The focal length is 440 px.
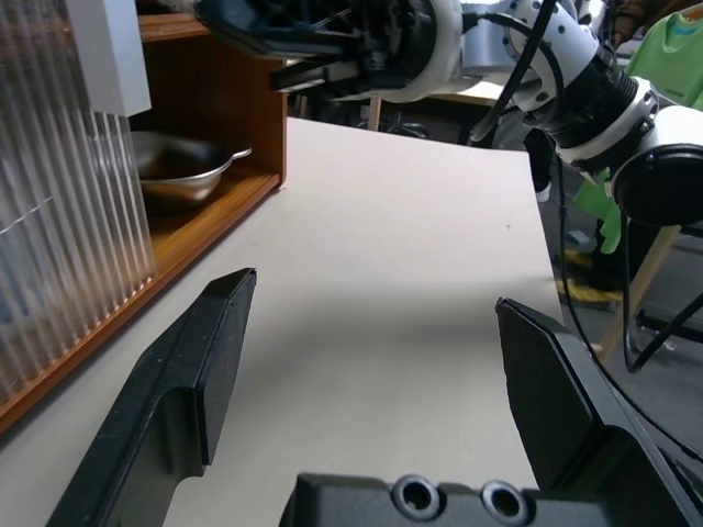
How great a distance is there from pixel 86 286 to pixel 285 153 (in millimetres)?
266

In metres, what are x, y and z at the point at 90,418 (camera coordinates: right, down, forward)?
(-0.129, 0.076, 0.213)

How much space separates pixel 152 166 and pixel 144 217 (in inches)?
7.54

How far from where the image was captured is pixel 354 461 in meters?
0.212

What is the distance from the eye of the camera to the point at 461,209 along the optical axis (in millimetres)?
466

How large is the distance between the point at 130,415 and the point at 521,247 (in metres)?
0.396

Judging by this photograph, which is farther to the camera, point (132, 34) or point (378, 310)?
point (378, 310)

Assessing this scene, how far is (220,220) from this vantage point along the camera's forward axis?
0.359 meters

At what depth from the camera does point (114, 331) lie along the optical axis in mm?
249

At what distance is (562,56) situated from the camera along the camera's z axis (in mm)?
250

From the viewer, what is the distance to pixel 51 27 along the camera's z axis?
0.175 metres

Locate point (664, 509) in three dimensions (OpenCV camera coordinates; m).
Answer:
(0.044, 0.035, 0.061)

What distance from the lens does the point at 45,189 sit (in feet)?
0.621

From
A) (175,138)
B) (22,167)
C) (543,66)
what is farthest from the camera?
(175,138)

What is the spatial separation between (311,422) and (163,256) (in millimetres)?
158

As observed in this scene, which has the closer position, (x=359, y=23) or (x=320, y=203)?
(x=359, y=23)

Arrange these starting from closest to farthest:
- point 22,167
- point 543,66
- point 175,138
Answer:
point 22,167 < point 543,66 < point 175,138

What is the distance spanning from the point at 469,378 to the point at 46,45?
0.267 m

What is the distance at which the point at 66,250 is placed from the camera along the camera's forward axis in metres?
0.207

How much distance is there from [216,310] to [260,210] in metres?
0.356

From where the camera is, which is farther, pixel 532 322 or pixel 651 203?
pixel 651 203

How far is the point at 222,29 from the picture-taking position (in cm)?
15.9

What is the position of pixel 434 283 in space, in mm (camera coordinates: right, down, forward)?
(67, 15, 348)
